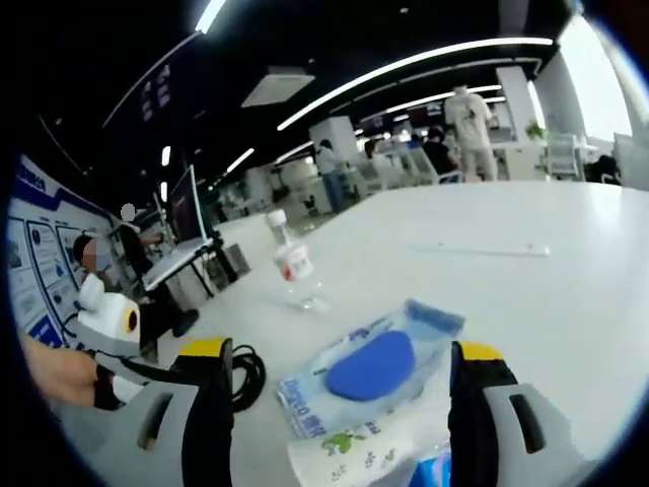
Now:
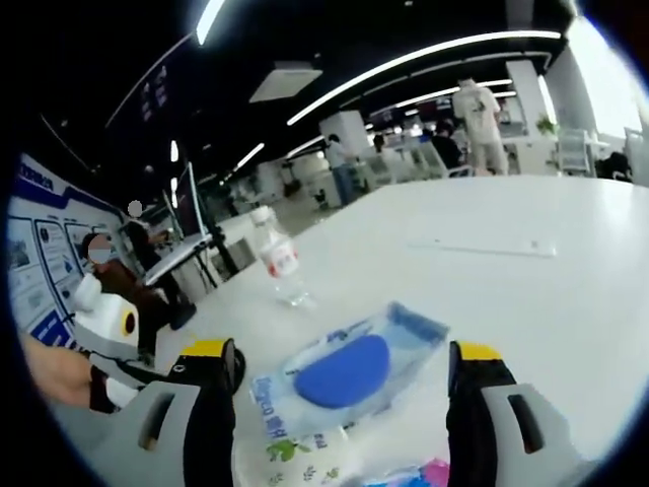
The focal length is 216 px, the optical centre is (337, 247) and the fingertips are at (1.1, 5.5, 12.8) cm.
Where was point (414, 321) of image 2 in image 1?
[432, 316]
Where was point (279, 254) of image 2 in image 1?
[295, 257]
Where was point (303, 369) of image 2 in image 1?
[331, 368]
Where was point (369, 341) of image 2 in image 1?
[391, 336]
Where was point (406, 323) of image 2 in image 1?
[424, 318]
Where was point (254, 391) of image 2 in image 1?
[284, 393]
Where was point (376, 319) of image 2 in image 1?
[395, 316]
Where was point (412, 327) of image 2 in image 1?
[430, 321]
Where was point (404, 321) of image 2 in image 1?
[421, 316]
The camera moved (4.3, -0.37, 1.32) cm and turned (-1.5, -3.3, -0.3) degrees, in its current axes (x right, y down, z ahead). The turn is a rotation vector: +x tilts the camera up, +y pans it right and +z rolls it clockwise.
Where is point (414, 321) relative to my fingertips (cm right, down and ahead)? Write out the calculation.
In image 1: (432, 316)
Lens distortion: too large to triangulate
Depth by eye ≈ 21.8 cm
Right of the camera ≈ 8.5 cm
Down from the camera ≈ 8.2 cm
From the fingertips = (right, down, depth) − fingertips = (8.5, 8.2, 21.8) − (1.1, 5.5, 12.8) = (7.4, 2.7, 9.0) cm
Between the fingers? no
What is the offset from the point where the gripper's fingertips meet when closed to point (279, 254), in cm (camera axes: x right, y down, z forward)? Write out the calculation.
In image 1: (295, 257)
Lens distortion: small
Corrected for the turn = (295, 257) rotated by (1.5, 3.3, 0.3) degrees = (308, 251)
Disparity in x = 308 − 279 = 29 px
Pixels from centre = 308 − 337 = -29 px
Depth = (focal length × move right − pixels from centre × move ahead) / disparity = (216 × 4.3 − (-29) × 1.32) / 29 = (928.8 − (-38.28)) / 29 = 967.08 / 29 = 33.3 cm
Right of the camera ≈ -9.3 cm
Down from the camera ≈ 1.0 cm
From the fingertips = (right, down, depth) − fingertips = (-9.3, 1.0, 33.3) − (1.1, 5.5, 12.8) = (-10.4, -4.5, 20.5) cm
Between the fingers? no
